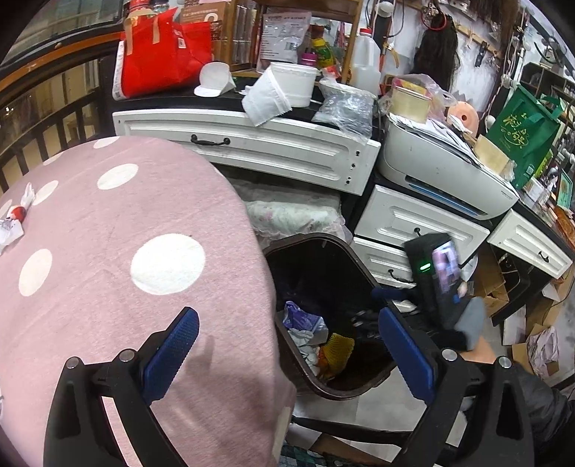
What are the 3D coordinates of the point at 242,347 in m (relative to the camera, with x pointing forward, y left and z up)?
(0.141, 0.031, -0.078)

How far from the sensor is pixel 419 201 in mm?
510

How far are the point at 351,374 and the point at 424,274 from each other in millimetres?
388

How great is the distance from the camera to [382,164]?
1.575 feet

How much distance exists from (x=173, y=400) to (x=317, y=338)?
0.472m

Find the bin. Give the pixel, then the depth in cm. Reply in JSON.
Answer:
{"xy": [347, 251], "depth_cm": 44.2}

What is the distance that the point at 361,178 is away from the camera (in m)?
0.504

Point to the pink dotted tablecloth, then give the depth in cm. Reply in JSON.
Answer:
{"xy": [114, 232], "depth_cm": 19.1}

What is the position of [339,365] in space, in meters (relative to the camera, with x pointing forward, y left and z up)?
(0.480, -0.129, -0.321)

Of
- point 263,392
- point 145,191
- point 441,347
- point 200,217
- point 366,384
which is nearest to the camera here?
point 263,392

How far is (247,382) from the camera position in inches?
4.89

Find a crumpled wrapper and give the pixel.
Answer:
[8, 226]

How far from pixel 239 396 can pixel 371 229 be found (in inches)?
22.51

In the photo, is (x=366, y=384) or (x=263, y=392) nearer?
(x=263, y=392)

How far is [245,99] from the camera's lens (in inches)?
16.87

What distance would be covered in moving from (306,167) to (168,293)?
43.7 centimetres

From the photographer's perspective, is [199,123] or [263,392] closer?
[263,392]

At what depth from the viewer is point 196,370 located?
0.405ft

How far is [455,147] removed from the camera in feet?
1.177
